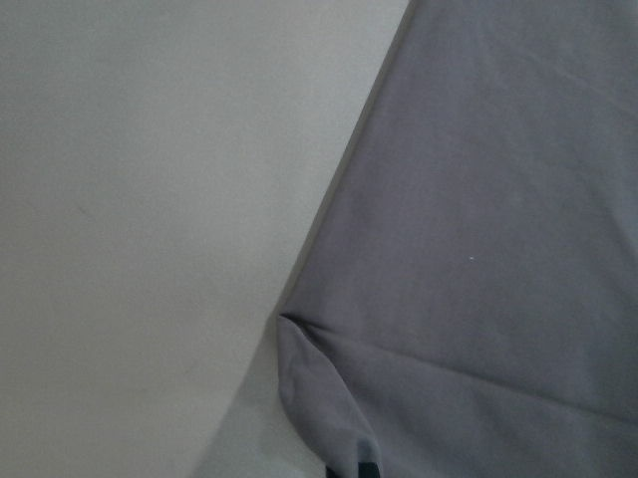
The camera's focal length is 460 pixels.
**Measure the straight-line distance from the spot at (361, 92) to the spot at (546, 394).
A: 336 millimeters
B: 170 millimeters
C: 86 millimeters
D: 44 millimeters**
B

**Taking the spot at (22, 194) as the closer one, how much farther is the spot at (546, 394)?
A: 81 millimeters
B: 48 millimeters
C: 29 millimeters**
C

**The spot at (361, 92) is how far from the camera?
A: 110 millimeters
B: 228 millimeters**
B

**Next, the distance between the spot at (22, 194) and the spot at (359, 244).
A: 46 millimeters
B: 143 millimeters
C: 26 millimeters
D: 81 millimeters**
B

